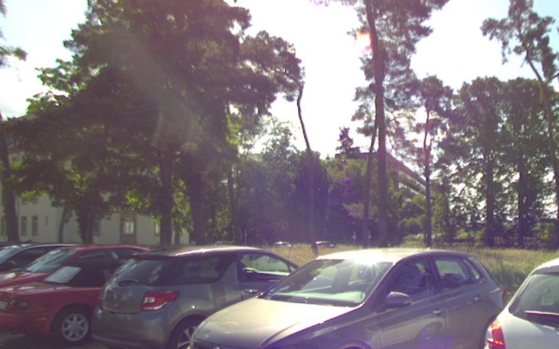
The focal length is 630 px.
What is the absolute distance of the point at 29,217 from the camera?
7458 centimetres

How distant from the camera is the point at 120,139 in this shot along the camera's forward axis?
20889 millimetres

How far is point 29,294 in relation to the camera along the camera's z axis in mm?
9177

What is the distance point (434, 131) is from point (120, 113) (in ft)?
134

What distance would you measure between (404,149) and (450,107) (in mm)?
6996

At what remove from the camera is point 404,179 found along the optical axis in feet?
207

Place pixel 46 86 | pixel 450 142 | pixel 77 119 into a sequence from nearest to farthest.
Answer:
1. pixel 77 119
2. pixel 46 86
3. pixel 450 142

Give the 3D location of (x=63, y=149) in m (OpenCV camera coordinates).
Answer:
(-6.46, -0.70, 19.92)

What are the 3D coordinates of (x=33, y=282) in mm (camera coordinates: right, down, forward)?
(-4026, 1762, 10784)

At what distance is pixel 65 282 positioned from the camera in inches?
384

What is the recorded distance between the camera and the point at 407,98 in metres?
60.9

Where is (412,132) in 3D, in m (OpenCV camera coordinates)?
(13.62, -4.20, 63.07)

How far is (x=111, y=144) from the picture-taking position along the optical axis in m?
20.9

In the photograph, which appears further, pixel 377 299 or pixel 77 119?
pixel 77 119

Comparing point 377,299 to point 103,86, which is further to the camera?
point 103,86

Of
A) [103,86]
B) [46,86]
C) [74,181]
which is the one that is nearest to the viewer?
[103,86]

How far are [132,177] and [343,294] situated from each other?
1462cm

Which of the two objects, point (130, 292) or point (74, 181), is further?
point (74, 181)

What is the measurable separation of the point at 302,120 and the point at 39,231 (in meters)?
36.7

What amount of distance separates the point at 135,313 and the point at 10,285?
3.39 m

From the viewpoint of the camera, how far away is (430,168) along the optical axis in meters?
55.1

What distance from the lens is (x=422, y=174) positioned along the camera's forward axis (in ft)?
183

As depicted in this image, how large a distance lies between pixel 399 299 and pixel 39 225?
237 ft
